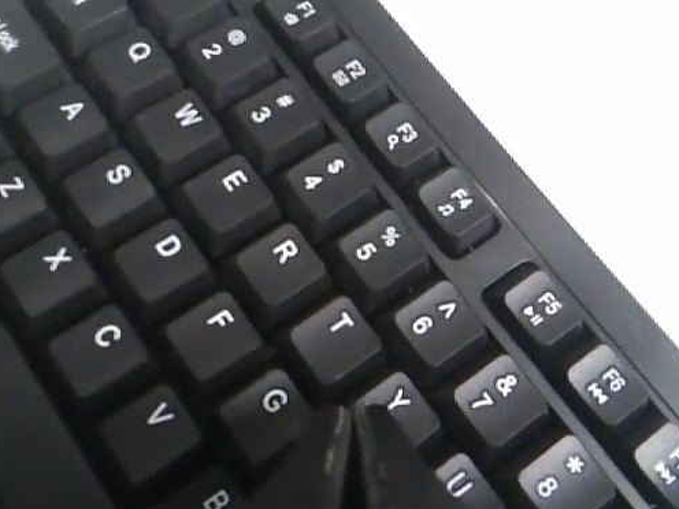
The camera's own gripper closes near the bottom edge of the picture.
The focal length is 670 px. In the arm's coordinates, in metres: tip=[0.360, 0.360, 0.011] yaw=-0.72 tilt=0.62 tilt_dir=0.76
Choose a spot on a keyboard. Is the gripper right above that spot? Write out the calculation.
Keyboard: at (201, 222)
Where the gripper would land: (349, 490)
Gap right in the image ≈ -0.031 m
Gap up in the image ≈ 0.052 m
Image right, in the arm's axes = (cos(yaw), sin(yaw)) = (cos(-0.72), sin(-0.72)) = (0.752, -0.659)
Image up, in the arm's axes = (-sin(yaw), cos(yaw)) = (0.659, 0.752)
Move = gap right × image right + gap up × image up = -0.031 × (0.752, -0.659) + 0.052 × (0.659, 0.752) = (0.011, 0.060) m
New position = tip + move = (0.360, 0.360) + (0.011, 0.060) = (0.371, 0.420) m
Distance to move = √(0.011² + 0.060²) = 0.061 m
Lined up (within 0.02 m)? 0.061 ≥ 0.02, so no
